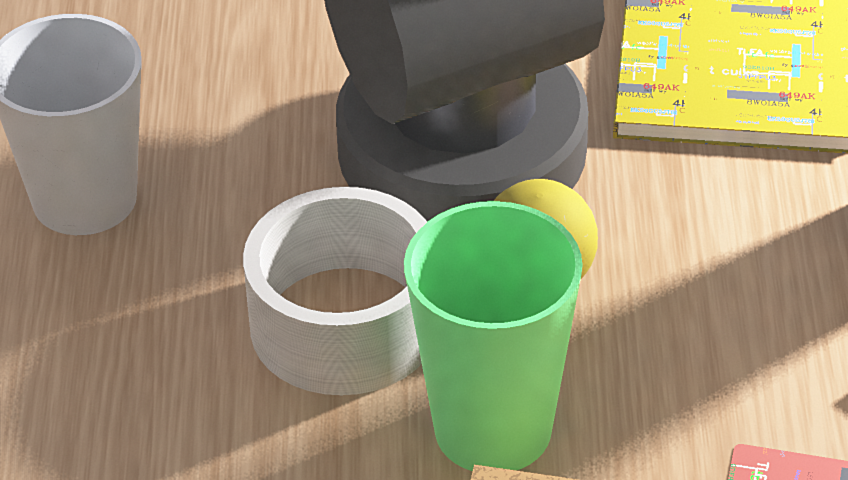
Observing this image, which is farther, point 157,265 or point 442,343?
point 157,265

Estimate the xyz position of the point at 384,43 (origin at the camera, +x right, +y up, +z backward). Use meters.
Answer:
(-0.019, 0.093, -1.176)

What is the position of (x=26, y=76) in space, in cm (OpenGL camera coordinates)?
(-19.7, 8.1, -124.0)

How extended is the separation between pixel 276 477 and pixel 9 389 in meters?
0.140

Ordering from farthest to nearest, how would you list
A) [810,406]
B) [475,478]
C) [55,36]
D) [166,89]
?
1. [166,89]
2. [55,36]
3. [810,406]
4. [475,478]

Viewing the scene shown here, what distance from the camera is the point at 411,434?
3.787 ft

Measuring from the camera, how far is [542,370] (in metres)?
1.086

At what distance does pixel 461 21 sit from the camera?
1.164 metres

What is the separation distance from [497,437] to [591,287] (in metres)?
0.133

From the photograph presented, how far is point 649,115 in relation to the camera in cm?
128.9

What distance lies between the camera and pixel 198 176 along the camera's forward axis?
50.41 inches

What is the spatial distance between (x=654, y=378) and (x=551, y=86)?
178 millimetres

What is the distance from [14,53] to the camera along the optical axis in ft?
4.028

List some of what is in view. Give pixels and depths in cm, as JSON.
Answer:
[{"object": "cup", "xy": [81, 145], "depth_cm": 119.9}]

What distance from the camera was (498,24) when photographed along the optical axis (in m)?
1.173

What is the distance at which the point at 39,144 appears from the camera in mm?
1198

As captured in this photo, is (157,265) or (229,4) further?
(229,4)

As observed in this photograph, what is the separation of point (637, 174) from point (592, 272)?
7.4cm
